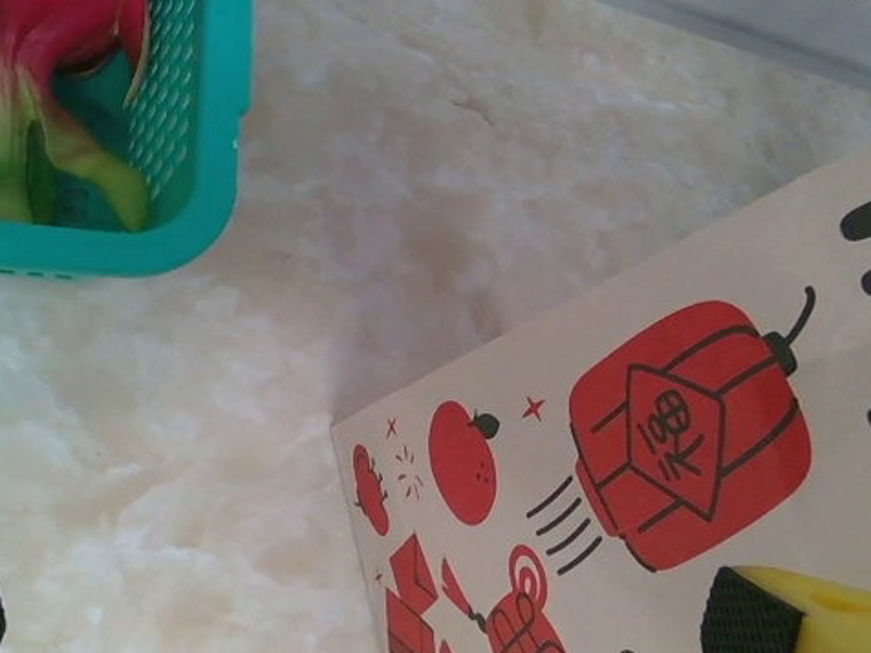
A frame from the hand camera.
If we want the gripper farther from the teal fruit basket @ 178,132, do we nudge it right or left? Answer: right
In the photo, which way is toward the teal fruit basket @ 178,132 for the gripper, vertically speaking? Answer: up
